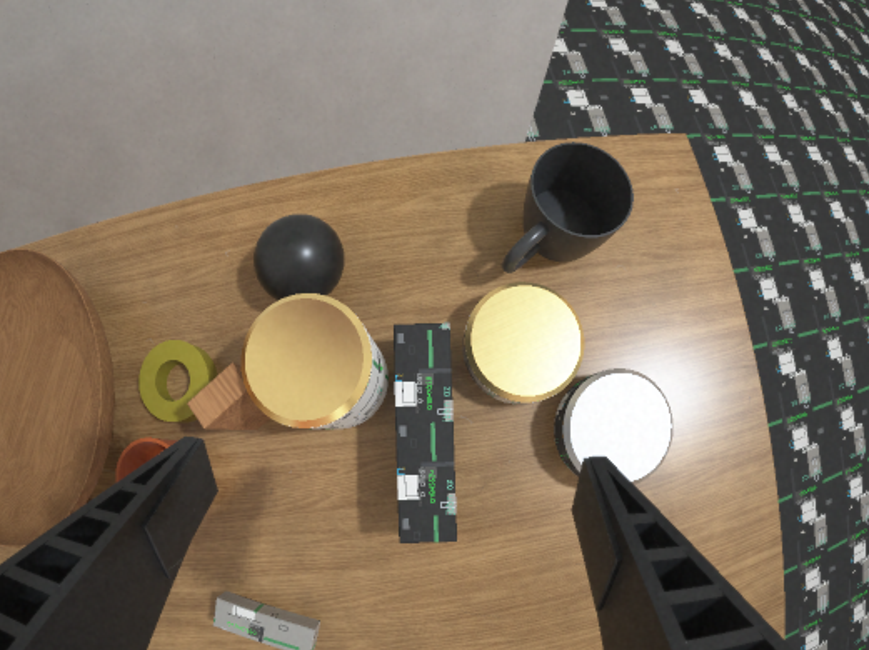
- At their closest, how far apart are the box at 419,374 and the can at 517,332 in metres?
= 0.011
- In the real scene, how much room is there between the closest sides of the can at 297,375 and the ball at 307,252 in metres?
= 0.016
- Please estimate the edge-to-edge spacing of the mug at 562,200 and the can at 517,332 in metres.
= 0.007
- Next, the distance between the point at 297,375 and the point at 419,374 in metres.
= 0.084
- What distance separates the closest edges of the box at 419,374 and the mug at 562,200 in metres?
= 0.056
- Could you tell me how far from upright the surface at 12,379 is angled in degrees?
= 90
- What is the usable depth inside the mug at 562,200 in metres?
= 0.063
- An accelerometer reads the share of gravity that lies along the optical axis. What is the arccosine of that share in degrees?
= 12
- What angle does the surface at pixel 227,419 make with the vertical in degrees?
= 1
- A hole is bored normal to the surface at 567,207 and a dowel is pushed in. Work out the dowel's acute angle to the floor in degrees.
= 90
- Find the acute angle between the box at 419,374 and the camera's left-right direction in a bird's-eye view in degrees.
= 88
